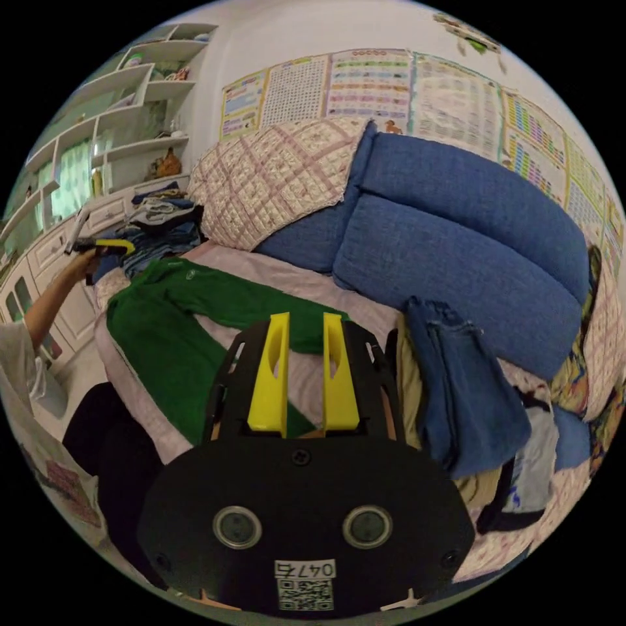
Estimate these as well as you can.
[request] How far off is pixel (432, 299) from whoever took this picture? (in centimetres) A rough figure will do.
[reply] 50
[request] Estimate depth: pixel (217, 305). (in centimetres) A rough figure will do.
[reply] 53
[request] Farther one, pixel (417, 372) or pixel (252, 269)?
[reply] pixel (252, 269)
[request] How far is pixel (217, 305) located from pixel (252, 269)? (in centimetres) A rough figure will do.
[reply] 26
[request] distance from pixel (428, 351) to pixel (432, 299)? (in centimetres) A rough figure will do.
[reply] 25
[request] how far is pixel (417, 372) from pixel (223, 208) in real life
(in centimetres) A rough figure will do.
[reply] 105
